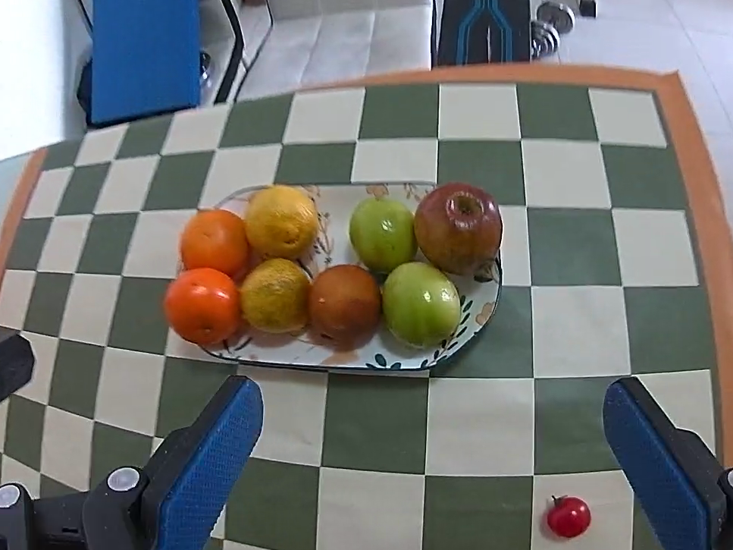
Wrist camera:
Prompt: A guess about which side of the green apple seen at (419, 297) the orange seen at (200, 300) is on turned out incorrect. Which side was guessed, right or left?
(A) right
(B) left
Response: A

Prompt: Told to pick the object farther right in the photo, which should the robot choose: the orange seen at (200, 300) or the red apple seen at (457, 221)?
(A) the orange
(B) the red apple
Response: B

